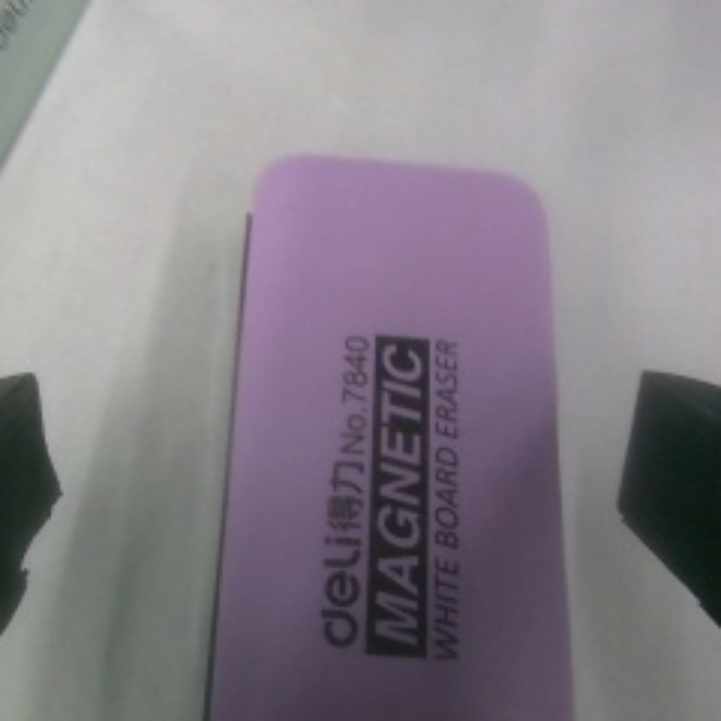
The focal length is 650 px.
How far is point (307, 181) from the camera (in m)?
0.11
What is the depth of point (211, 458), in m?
0.12
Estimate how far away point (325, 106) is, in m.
0.15
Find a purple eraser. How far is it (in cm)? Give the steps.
Location: (392, 584)
Edge pixels: (232, 438), (554, 438)
Size in the image = 554 - 232 = 322 px
True size ~ 4.9 cm
Distance from the camera = focal length * true size / size in the image = 650 * 4.9 / 322 = 9.9 cm
